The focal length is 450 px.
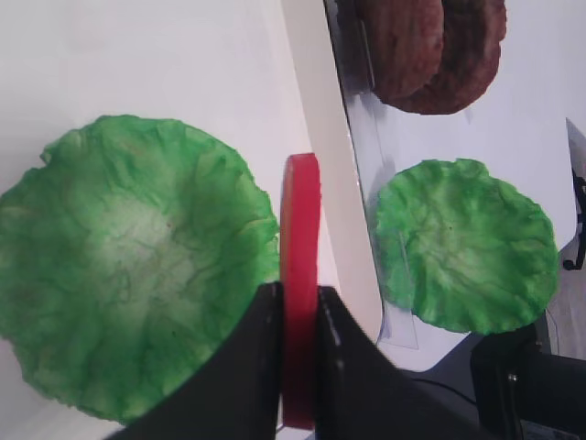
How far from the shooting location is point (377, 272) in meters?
0.28

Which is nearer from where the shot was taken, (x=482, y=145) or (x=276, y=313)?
(x=276, y=313)

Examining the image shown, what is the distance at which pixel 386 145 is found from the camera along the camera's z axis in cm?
32.7

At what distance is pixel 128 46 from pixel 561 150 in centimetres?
53.8

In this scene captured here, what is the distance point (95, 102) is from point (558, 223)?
0.54 m

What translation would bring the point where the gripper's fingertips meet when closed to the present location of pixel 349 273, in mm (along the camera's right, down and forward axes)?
(33, 18, 158)

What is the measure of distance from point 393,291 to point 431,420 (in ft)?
0.77

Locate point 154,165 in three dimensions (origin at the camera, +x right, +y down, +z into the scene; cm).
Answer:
(-5.2, -1.3, 16.6)

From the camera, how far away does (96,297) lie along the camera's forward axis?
0.16 m

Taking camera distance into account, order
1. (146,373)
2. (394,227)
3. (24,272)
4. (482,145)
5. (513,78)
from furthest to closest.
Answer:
1. (513,78)
2. (482,145)
3. (394,227)
4. (146,373)
5. (24,272)

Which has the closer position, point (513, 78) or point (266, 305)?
point (266, 305)

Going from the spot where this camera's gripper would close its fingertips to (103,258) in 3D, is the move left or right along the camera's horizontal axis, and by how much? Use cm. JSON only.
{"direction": "left", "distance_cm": 6.8}

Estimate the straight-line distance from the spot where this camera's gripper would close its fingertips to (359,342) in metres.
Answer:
0.04

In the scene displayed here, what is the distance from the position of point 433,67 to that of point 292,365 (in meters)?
0.19

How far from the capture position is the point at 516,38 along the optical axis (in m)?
0.48

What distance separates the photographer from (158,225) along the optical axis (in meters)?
0.17

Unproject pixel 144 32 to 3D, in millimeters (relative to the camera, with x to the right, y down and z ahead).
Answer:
(-67, -75, 202)

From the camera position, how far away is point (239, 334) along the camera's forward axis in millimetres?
90

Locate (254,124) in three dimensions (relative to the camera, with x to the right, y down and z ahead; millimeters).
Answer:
(-21, -40, 239)

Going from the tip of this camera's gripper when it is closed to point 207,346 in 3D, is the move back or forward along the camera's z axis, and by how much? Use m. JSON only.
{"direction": "forward", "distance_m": 0.062}

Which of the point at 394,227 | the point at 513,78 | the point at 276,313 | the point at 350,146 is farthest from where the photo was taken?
the point at 513,78

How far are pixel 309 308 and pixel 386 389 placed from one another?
0.103 ft

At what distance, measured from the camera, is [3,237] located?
142 millimetres

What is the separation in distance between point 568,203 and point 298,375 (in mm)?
582

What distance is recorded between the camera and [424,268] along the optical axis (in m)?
0.31

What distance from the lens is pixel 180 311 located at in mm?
178

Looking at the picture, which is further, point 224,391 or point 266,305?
point 266,305
